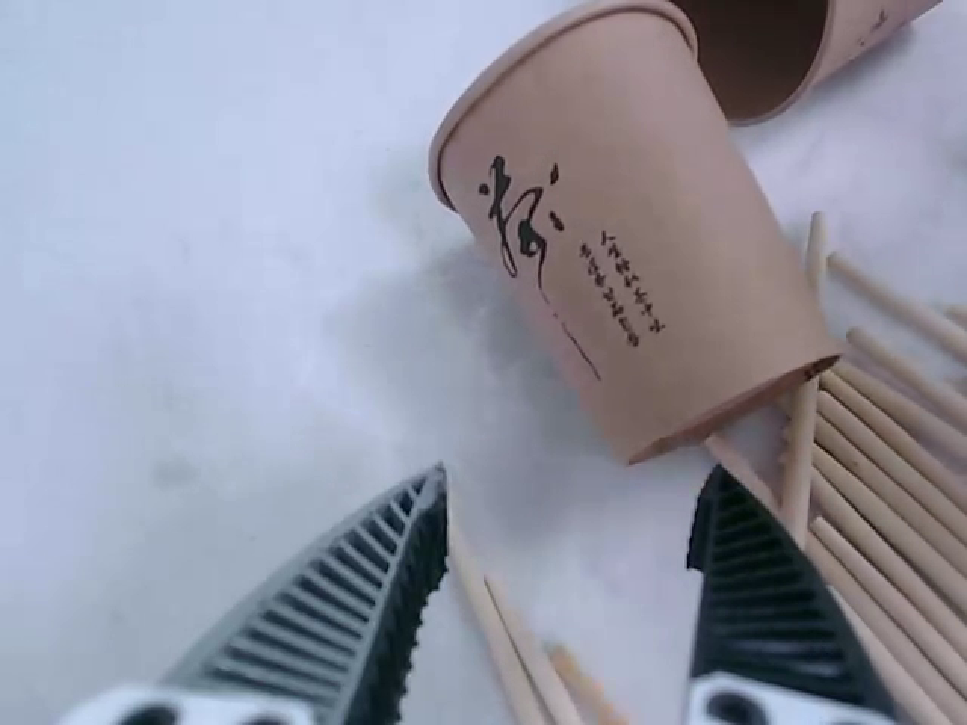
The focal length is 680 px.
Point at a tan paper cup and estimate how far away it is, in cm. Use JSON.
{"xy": [590, 165], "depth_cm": 12.9}
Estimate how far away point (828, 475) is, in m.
0.153
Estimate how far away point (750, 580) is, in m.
0.103
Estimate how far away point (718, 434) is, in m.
0.161
